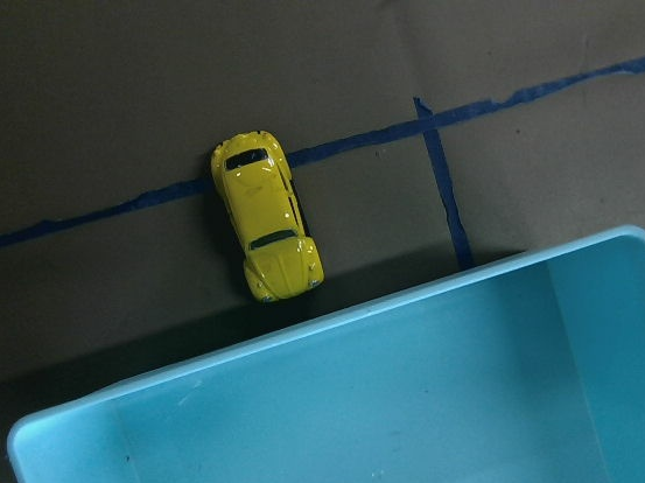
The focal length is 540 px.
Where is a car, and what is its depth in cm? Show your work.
Location: (250, 169)
Endpoints: (238, 134), (292, 297)
Size in pixels = sqrt((292 - 238)^2 + (297 - 134)^2) = 172 px
Actual size ≈ 10.5 cm
Depth = focal length * actual size / size in pixels = 540 * 10.5 / 172 = 33.0 cm
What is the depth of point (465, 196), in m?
0.359
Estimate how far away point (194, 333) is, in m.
0.352
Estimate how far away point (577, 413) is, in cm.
37.0
